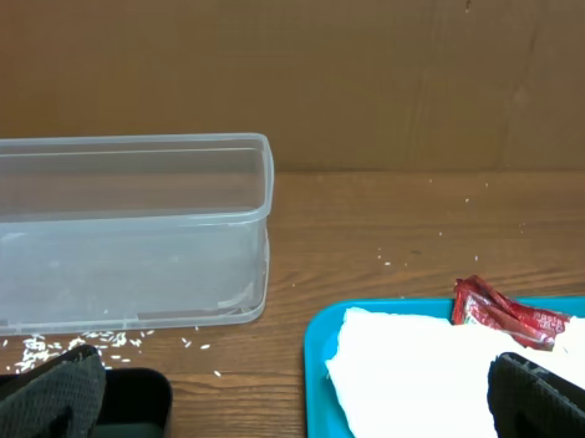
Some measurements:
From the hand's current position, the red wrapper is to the right.
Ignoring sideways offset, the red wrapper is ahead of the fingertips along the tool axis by 18.5 centimeters.
